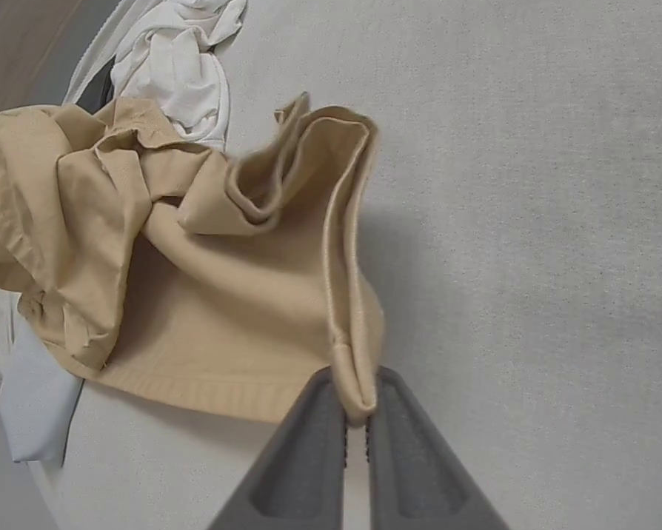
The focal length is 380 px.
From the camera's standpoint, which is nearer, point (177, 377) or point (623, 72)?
point (623, 72)

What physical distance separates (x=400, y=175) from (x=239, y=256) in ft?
0.251

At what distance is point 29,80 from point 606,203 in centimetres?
98.9

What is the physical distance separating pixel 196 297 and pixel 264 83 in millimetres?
153

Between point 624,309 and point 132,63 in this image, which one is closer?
point 624,309

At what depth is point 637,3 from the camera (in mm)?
100

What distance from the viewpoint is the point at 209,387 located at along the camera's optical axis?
6.67 inches

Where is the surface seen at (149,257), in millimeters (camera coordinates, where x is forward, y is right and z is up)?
(218, -107, 1)

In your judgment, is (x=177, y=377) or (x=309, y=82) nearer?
(x=177, y=377)

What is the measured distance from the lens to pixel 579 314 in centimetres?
10.9

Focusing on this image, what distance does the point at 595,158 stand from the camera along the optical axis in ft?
0.362

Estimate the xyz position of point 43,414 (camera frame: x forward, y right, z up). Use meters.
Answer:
(0.307, -0.260, -0.150)

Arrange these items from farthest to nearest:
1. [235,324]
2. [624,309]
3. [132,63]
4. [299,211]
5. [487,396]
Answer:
[132,63], [235,324], [299,211], [487,396], [624,309]

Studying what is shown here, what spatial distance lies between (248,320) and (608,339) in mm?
129

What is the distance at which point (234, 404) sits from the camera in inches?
6.14

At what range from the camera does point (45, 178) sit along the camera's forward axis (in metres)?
0.192

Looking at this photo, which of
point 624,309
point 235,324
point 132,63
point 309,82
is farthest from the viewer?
point 132,63

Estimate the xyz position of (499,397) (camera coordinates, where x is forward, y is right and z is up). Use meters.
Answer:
(0.121, 0.054, -0.046)

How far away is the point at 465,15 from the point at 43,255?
267mm

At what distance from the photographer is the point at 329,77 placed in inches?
8.01

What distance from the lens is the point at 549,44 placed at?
0.124m

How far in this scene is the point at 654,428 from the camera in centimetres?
8.9

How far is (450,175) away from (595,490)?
12.1 cm
